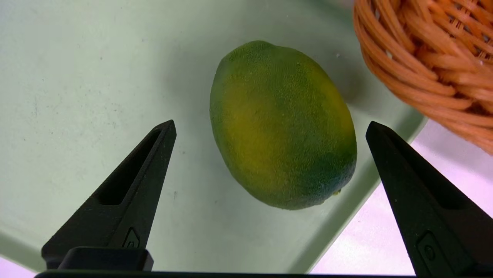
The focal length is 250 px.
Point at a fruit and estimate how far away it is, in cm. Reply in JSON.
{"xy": [281, 123], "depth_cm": 9.9}
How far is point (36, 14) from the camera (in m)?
0.160
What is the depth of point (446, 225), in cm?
7.2
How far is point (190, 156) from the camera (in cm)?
17.6
